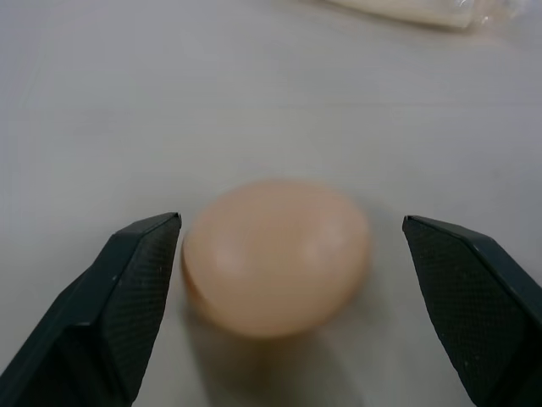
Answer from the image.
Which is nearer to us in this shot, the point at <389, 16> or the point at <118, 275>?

point at <118, 275>

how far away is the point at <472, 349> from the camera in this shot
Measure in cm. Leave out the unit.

6.9

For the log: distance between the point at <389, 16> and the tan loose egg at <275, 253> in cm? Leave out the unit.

24.2

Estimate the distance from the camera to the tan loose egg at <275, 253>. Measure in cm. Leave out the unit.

8.5

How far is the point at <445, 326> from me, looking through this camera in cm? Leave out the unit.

7.8

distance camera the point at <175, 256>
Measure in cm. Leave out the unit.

9.5

